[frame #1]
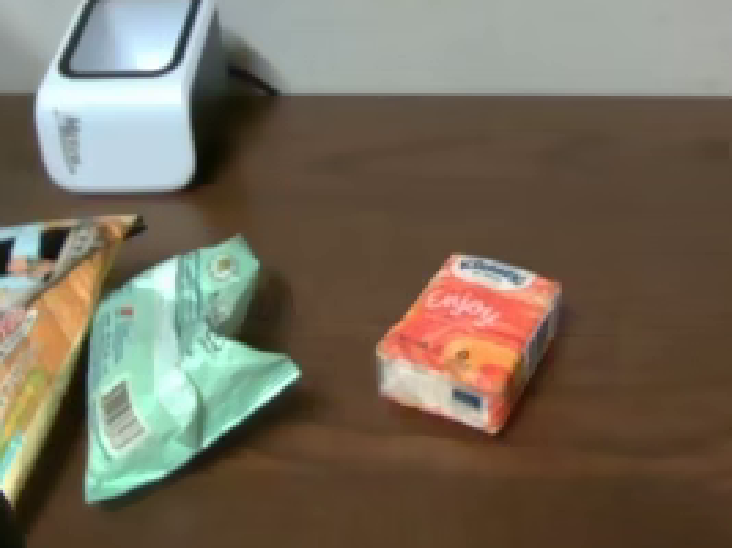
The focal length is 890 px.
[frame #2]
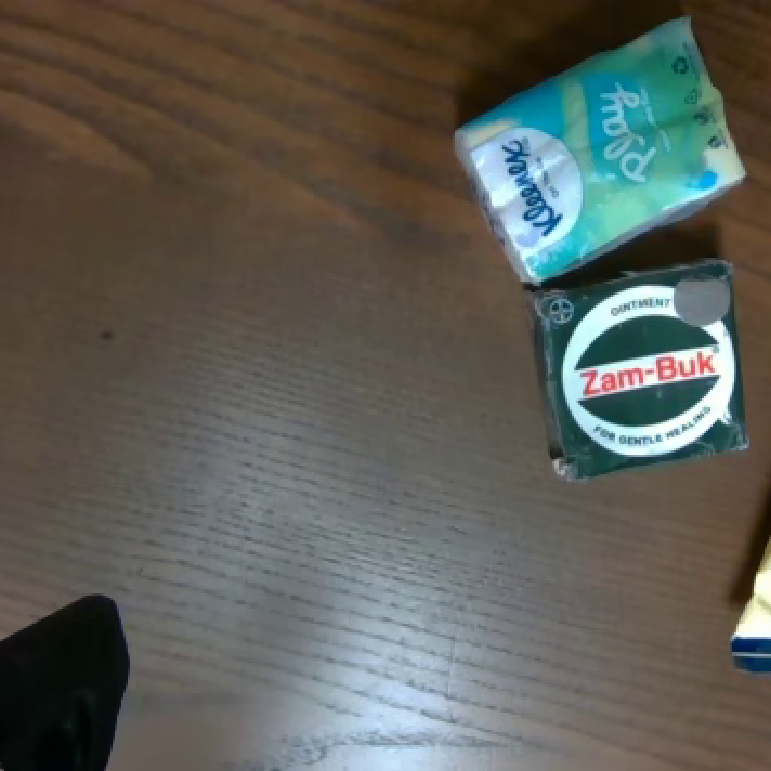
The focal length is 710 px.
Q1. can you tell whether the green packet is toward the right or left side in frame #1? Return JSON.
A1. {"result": "left"}

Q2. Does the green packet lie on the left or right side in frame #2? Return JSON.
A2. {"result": "right"}

